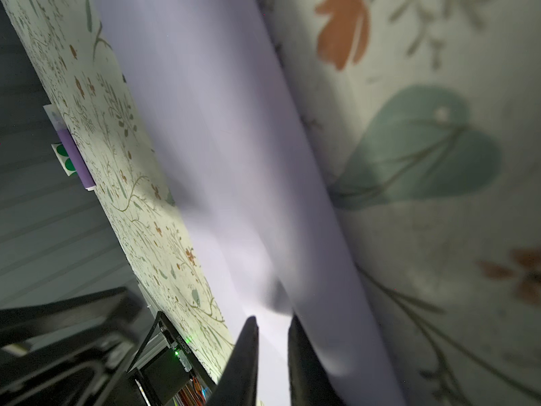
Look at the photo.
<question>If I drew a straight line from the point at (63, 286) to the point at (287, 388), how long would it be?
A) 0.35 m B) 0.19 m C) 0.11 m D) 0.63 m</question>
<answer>D</answer>
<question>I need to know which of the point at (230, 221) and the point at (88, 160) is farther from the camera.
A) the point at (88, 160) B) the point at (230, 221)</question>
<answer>A</answer>
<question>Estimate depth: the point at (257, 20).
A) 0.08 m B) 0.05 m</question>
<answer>B</answer>
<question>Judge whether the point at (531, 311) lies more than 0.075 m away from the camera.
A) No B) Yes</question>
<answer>A</answer>
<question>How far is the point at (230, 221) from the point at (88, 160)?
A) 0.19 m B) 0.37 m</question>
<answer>B</answer>
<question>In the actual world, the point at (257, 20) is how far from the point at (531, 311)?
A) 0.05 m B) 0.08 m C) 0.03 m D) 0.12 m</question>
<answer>B</answer>
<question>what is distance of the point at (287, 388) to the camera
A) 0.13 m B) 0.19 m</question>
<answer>A</answer>
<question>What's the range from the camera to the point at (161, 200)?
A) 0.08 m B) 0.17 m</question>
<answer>B</answer>
